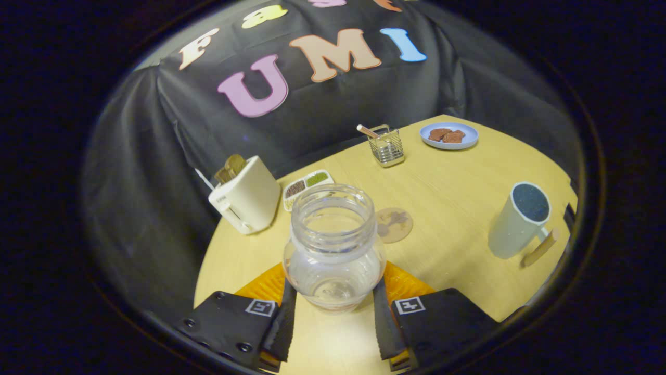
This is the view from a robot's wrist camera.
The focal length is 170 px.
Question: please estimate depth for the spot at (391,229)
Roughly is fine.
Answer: Maybe 0.27 meters.

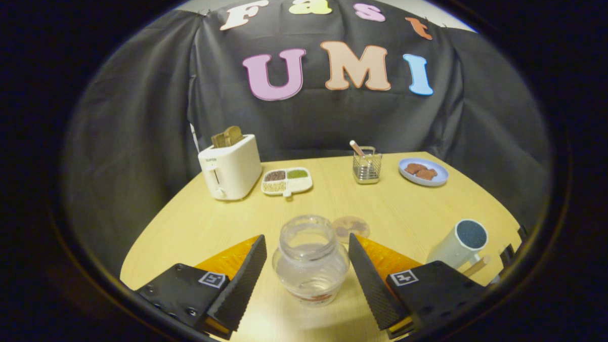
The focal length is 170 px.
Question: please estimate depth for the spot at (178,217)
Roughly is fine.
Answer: Maybe 0.35 meters.

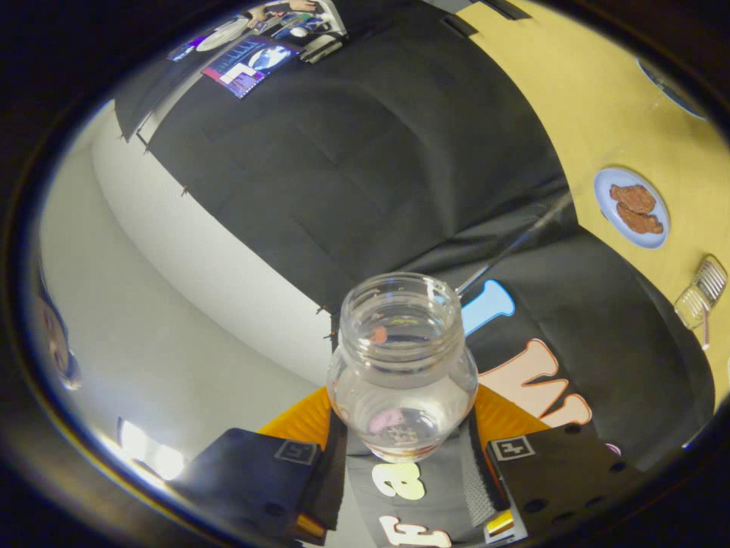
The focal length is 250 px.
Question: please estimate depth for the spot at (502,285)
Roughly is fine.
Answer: Maybe 0.73 meters.

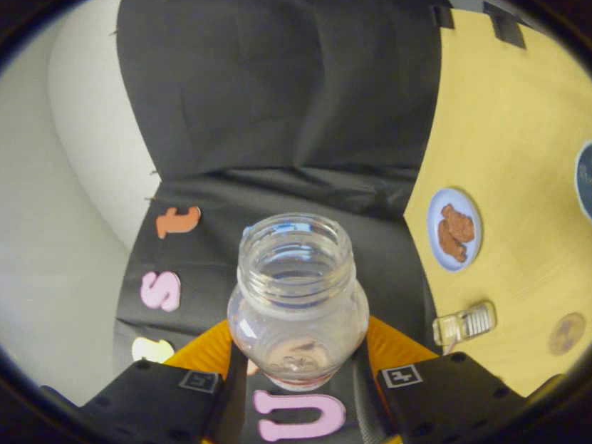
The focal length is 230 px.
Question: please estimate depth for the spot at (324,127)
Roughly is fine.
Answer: Maybe 0.93 meters.

